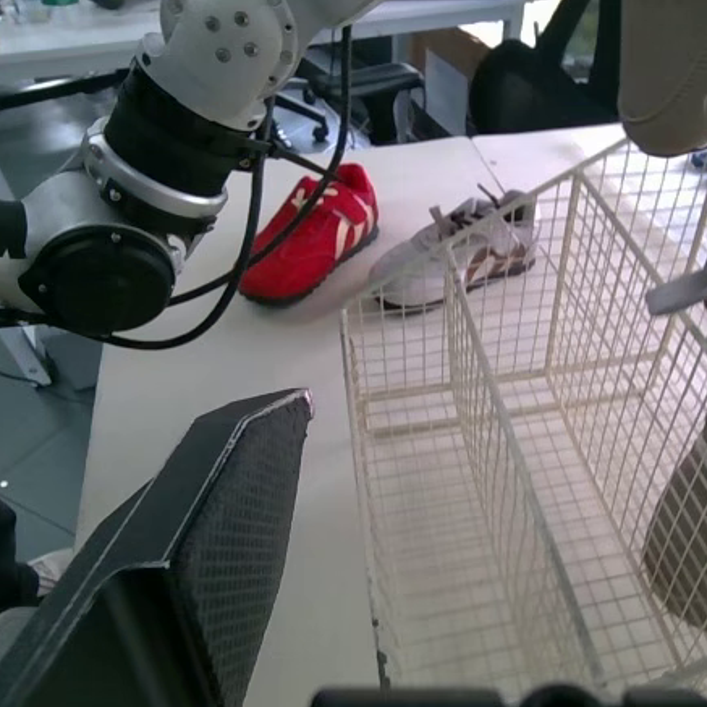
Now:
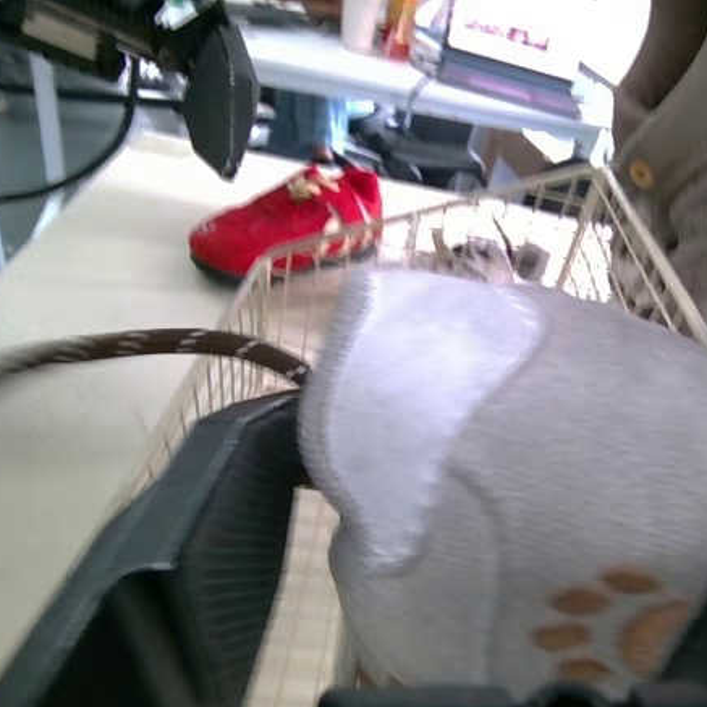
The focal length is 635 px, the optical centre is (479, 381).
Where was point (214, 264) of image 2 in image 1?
[262, 294]
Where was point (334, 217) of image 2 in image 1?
[342, 220]
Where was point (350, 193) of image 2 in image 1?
[347, 193]
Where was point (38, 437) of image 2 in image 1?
hidden
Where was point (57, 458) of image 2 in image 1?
hidden
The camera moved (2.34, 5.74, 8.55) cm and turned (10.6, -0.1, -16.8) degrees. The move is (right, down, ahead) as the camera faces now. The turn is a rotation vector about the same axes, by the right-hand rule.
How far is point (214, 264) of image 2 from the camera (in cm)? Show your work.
Match in image 1: (262, 294)
Lens distortion: small
Corrected for the turn = (262, 294) rotated by (-10.6, 0.1, 16.8) degrees = (284, 353)
Disparity in y = 353 − 264 = 89 px
Pixels from centre = 353 − 381 = -28 px
Depth = (focal length × move down − pixels from centre × move ahead) ÷ disparity = (635 × 5.74 − (-28) × 8.55) ÷ 89 = (3644.9 − (-239.4)) ÷ 89 = 3884.3 ÷ 89 = 43.6 cm
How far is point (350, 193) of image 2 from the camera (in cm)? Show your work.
Match in image 1: (347, 193)
Lens distortion: small
Corrected for the turn = (347, 193) rotated by (-10.6, 0.1, 16.8) degrees = (394, 286)
Disparity in y = 286 − 193 = 93 px
Pixels from centre = 286 − 381 = -95 px
Depth = (focal length × move down − pixels from centre × move ahead) ÷ disparity = (635 × 5.74 − (-95) × 8.55) ÷ 93 = (3644.9 − (-812.25)) ÷ 93 = 4457.15 ÷ 93 = 47.9 cm
